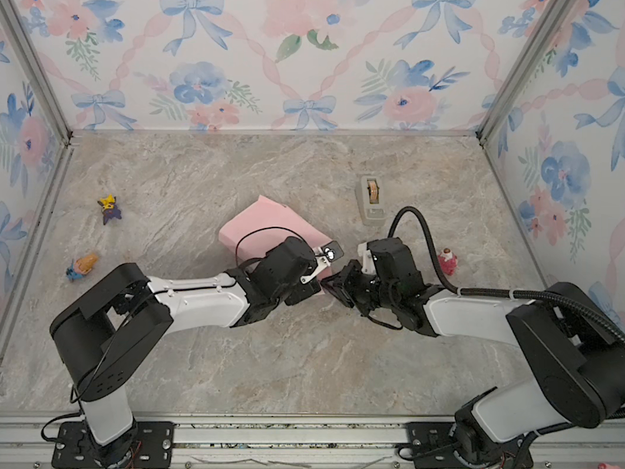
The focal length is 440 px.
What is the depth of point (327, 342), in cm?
87.5
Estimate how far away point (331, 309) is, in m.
0.921
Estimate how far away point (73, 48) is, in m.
1.080
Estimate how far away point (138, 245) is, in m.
1.016
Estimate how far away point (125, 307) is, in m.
0.527
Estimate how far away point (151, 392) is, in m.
0.813
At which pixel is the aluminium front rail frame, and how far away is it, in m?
(598, 462), 0.733 m
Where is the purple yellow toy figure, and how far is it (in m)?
(109, 210), 1.044 m
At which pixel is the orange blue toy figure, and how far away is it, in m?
(82, 266), 0.945 m
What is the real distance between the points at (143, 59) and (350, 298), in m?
0.747
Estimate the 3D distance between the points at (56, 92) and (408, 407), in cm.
109.7
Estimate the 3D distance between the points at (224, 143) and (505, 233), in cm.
74.1
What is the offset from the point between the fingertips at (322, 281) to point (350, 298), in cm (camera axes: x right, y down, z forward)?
3.7, 1.0, -9.3
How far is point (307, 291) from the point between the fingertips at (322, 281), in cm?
13.4
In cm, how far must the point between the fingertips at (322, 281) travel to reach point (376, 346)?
16.1
